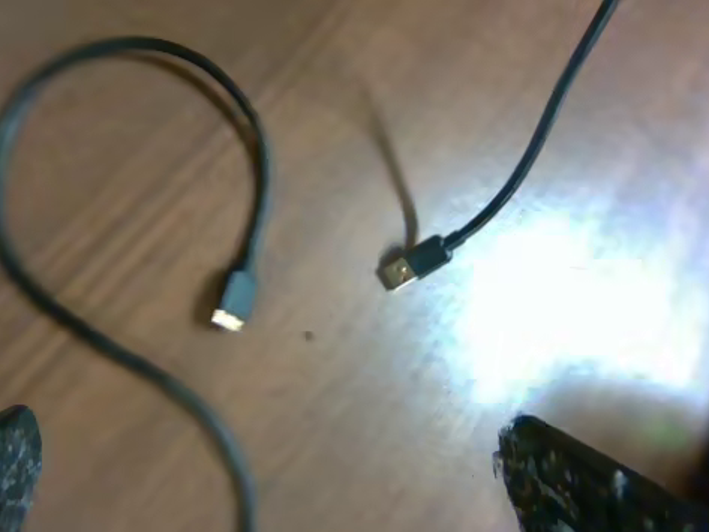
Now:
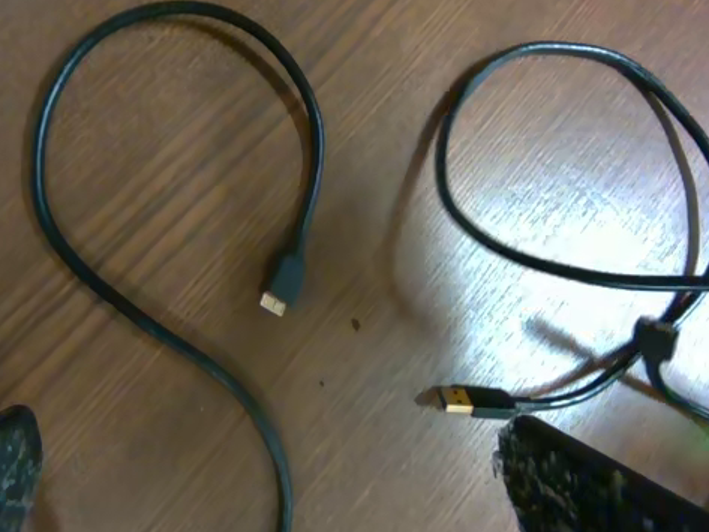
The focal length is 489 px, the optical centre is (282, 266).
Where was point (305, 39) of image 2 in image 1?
[249, 71]
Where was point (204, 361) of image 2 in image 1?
[164, 379]
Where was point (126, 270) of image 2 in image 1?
[84, 295]
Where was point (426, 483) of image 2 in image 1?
[384, 484]
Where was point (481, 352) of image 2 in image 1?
[431, 357]
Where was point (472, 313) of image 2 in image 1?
[420, 320]
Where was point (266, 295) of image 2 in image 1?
[219, 312]
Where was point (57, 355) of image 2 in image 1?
[19, 381]
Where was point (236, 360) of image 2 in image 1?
[195, 376]
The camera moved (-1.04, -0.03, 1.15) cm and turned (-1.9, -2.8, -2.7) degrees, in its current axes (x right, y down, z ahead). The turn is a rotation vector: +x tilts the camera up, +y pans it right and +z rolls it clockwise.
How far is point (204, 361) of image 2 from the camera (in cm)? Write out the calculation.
Match in image 1: (164, 379)
Lens distortion: small
Without the rotation = (164, 379) rotated by (1.9, 2.8, 2.7) degrees = (185, 356)
Shift in x = 185 − 204 = -19 px
Pixels from centre = 185 − 282 = -97 px
Depth = (focal length × move right − pixels from centre × move ahead) / shift = (489 × (-1.04) − (-97) × 1.15) / (-19) = (-508.56 − (-111.55)) / (-19) = -397.01 / (-19) = 20.9 cm
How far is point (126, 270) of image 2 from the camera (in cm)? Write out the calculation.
Match in image 1: (84, 295)
Lens distortion: small
Without the rotation = (84, 295) rotated by (1.9, 2.8, 2.7) degrees = (111, 270)
Shift in x = 111 − 126 = -15 px
Pixels from centre = 111 − 282 = -171 px
Depth = (focal length × move right − pixels from centre × move ahead) / shift = (489 × (-1.04) − (-171) × 1.15) / (-15) = (-508.56 − (-196.65)) / (-15) = -311.91 / (-15) = 20.8 cm
